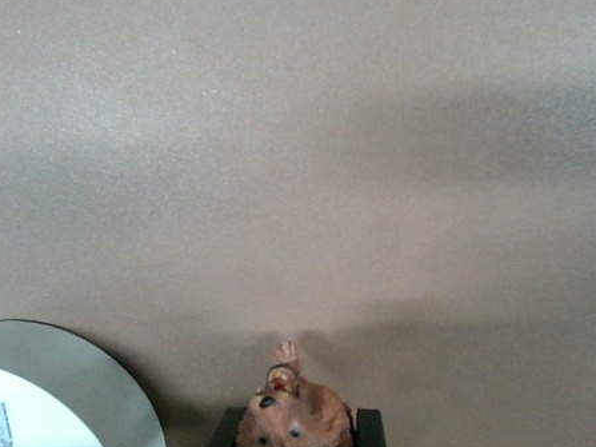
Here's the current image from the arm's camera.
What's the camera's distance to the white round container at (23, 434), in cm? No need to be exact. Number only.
18
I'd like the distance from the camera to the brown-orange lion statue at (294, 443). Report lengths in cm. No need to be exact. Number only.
12
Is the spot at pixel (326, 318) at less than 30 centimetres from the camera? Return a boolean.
True
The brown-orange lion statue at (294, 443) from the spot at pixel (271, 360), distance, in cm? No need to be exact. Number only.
8
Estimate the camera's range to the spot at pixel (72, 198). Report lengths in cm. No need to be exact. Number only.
20
